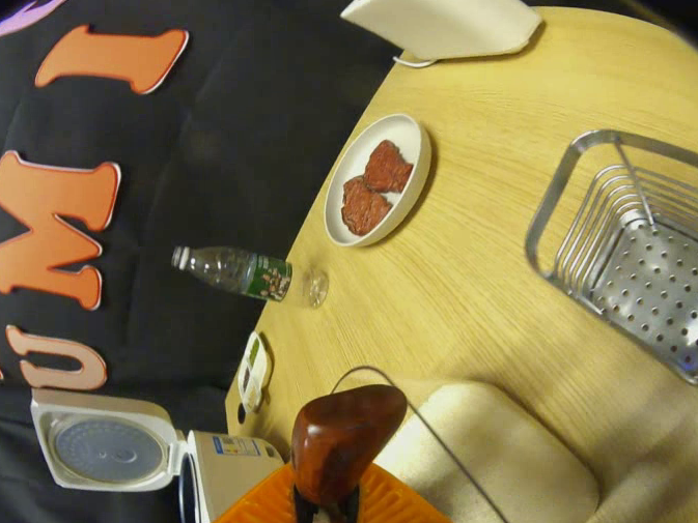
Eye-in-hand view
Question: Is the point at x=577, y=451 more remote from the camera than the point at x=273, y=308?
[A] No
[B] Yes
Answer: [A]

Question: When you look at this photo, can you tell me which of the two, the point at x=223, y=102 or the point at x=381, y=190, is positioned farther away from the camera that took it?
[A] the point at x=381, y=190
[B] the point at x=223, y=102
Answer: [B]

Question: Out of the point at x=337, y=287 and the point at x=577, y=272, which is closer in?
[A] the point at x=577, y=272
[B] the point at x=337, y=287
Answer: [A]

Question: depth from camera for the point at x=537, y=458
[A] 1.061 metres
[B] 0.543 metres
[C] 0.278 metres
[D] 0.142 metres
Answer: [D]

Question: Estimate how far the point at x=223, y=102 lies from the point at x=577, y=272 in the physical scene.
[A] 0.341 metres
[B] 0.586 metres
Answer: [B]

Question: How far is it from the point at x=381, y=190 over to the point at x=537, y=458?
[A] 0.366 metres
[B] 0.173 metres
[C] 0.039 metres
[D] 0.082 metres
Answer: [A]

